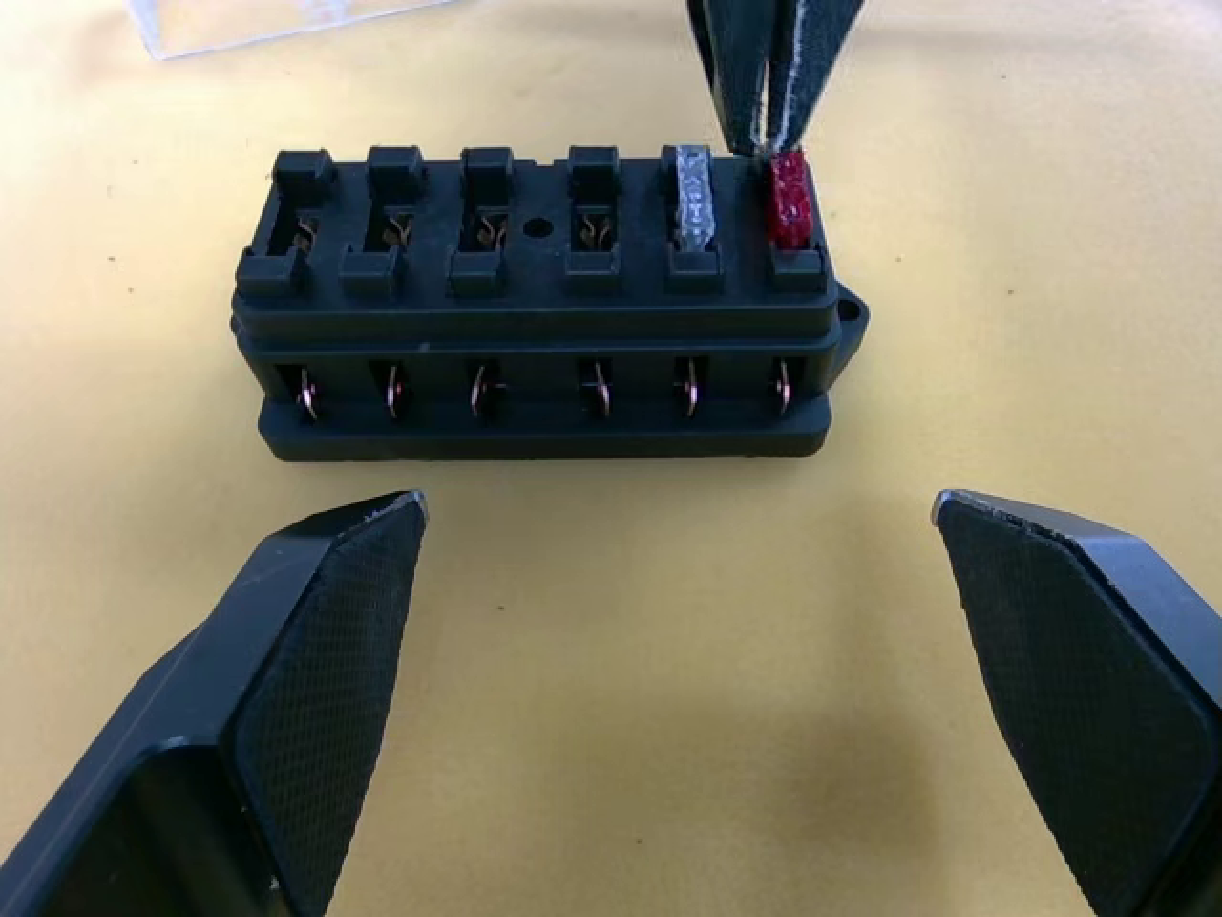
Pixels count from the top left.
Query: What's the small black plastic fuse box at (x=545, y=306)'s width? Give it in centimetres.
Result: 5.1
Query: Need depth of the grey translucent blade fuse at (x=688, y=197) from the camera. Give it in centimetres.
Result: 11.9
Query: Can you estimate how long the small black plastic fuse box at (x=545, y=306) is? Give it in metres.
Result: 0.103
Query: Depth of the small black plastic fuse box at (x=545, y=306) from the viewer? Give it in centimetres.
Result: 11.4
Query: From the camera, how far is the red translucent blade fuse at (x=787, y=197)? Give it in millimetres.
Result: 117
